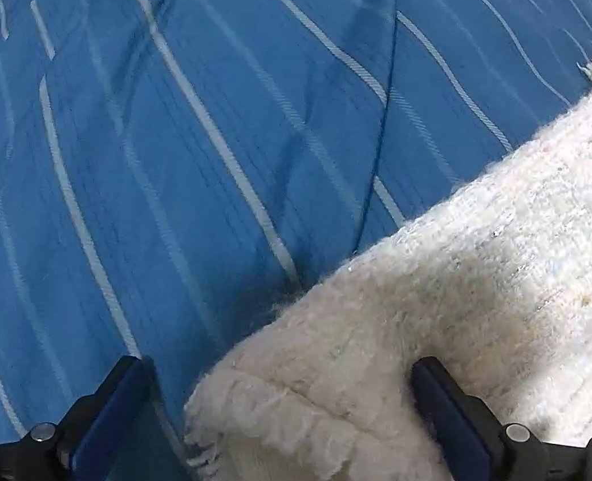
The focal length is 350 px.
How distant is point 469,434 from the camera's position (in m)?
0.070

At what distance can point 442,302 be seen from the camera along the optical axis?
0.338ft

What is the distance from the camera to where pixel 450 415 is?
3.12 inches

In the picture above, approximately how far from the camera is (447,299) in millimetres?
103

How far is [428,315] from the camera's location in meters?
0.103

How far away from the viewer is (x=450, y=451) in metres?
0.076

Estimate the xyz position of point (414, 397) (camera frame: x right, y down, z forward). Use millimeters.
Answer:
(37, 47, 94)

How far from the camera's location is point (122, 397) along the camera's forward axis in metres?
0.080

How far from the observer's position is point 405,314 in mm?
102

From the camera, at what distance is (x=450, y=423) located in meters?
0.079
